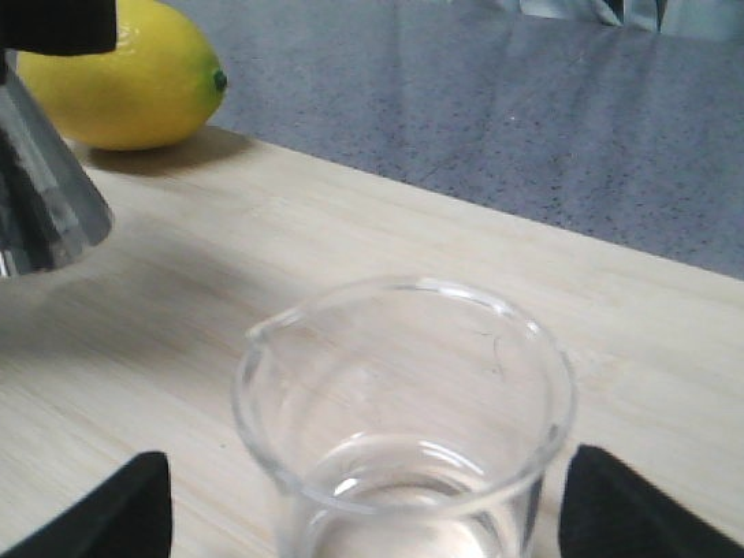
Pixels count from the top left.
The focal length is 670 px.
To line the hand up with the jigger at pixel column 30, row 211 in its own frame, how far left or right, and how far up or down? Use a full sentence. To center the jigger at pixel column 30, row 211 on the tool axis, the gripper moves 91 mm to the left and 34 mm up.
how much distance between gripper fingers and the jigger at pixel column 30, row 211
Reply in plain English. Straight-line range from the fingertips to the jigger at pixel column 30, row 211: 126 mm.
